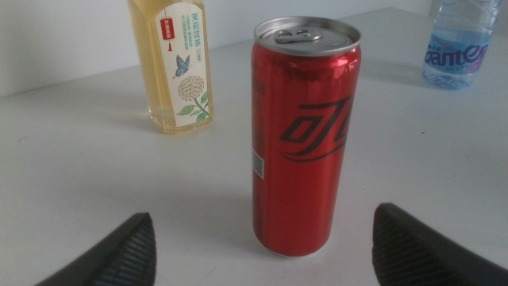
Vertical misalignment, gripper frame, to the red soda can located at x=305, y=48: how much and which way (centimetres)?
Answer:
5.3 up
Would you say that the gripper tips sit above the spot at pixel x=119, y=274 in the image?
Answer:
yes
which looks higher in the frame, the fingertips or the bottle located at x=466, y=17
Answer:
the bottle located at x=466, y=17
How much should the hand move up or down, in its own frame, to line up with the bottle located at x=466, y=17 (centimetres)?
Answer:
6.0 up
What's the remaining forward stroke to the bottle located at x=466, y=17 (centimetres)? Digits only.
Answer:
32.4
